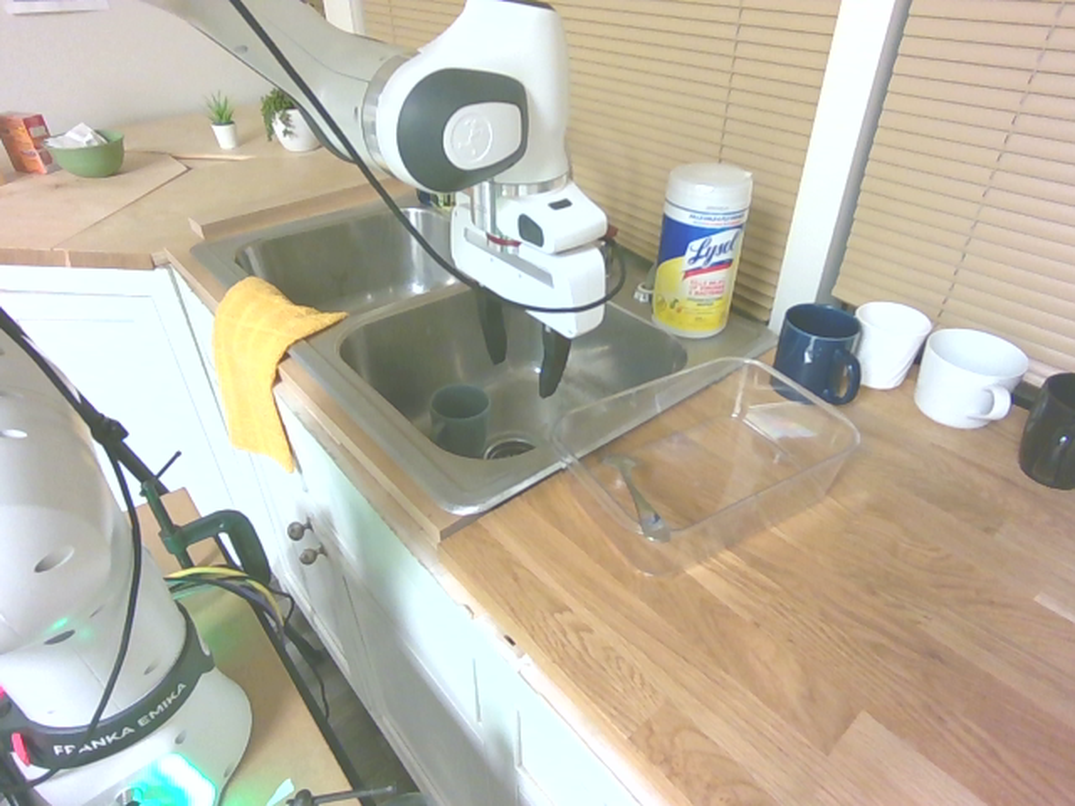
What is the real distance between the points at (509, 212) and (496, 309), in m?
0.155
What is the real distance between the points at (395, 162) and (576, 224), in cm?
15.1
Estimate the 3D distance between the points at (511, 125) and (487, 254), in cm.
16.9
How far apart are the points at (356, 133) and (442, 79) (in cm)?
8.7
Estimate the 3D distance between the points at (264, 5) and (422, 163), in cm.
14.7
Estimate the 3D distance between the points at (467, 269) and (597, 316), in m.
0.172
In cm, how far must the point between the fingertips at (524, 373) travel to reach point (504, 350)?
4.1
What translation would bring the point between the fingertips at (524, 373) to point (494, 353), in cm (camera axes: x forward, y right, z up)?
1.5, -3.3, 2.2
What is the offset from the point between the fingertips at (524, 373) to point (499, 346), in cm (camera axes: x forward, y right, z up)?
1.5, -2.8, 3.0
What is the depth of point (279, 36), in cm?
46.8
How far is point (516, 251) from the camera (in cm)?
60.3
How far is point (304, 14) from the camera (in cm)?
47.7
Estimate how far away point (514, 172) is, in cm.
53.9
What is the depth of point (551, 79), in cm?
50.9
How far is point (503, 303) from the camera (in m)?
0.694
